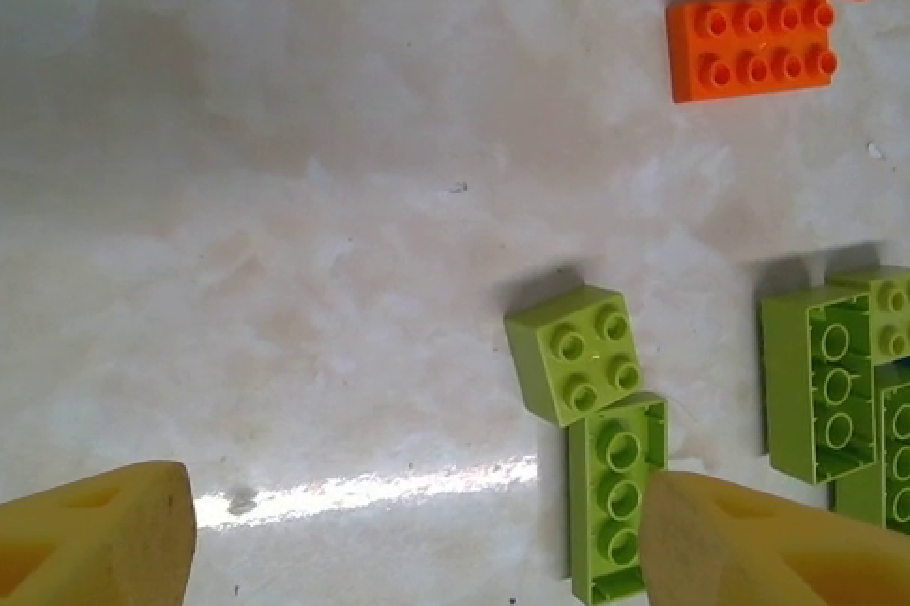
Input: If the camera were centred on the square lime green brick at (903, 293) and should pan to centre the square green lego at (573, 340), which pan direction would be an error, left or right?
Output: right
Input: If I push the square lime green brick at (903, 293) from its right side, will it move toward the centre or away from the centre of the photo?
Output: toward the centre
